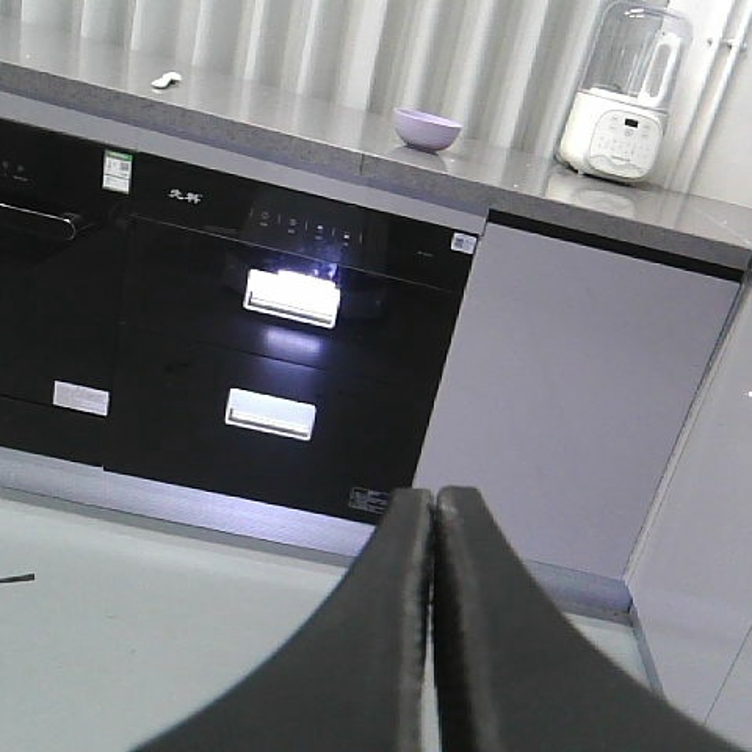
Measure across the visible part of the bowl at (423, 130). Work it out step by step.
Actual size ≈ 11.7 cm
Edge pixels: (394, 122), (454, 140)
Apparent size = sqrt((454 - 394)^2 + (140 - 122)^2) = 63 px
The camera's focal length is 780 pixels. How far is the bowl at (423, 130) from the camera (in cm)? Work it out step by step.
Distance from the camera = focal length * actual size / apparent size = 780 * 11.7 / 63 = 144.9 cm
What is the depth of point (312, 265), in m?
1.38
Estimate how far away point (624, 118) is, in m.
1.68
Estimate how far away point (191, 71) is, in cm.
173.4
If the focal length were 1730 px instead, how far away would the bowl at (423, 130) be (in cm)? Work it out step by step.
Distance from the camera = focal length * actual size / apparent size = 1730 * 11.7 / 63 = 321.3 cm
